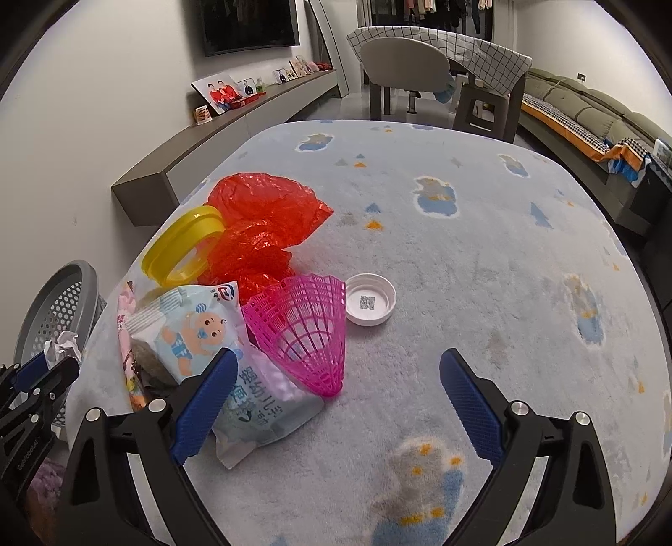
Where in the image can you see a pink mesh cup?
(306,332)

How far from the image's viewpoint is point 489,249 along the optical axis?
219 mm

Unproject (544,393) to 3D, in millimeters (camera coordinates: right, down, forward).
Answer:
(152, 78, 132)

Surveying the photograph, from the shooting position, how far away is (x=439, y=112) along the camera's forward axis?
2100 millimetres

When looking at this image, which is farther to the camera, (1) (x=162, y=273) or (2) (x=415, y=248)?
(2) (x=415, y=248)

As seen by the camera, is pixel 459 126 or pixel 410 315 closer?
pixel 410 315

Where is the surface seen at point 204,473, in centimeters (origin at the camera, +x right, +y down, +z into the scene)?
(-8.6, 12.0, 11.7)

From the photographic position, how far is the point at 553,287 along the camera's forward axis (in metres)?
0.19

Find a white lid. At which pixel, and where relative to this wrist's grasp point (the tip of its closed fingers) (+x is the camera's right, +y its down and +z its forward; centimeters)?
[370, 303], offset (2.3, -2.4, 6.2)

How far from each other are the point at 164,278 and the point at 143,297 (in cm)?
2.9

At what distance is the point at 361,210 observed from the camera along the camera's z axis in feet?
0.86

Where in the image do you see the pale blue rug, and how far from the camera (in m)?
(483, 252), 0.217 m

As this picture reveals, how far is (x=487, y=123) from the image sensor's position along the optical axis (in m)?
1.24

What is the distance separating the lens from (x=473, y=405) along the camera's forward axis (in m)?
0.07

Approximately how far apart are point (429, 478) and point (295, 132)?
0.55 m

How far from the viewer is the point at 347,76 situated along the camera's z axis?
2.51 meters

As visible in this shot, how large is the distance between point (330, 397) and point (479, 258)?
0.583 feet

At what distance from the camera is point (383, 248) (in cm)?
22.6

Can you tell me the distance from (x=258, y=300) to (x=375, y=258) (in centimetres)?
11.3
